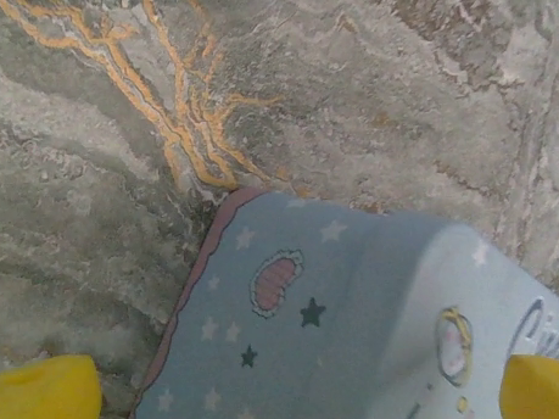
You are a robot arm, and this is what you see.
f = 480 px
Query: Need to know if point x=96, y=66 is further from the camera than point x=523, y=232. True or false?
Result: false
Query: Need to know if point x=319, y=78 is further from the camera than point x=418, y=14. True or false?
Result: false
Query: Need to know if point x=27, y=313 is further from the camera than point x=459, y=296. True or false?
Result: true
